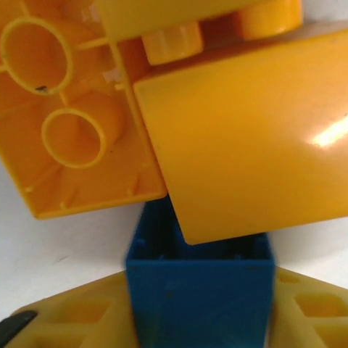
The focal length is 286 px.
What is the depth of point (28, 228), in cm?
9.4
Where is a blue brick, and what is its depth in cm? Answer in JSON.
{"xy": [198, 278], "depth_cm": 5.9}
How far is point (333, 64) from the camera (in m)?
0.040
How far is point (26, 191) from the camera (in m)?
0.060
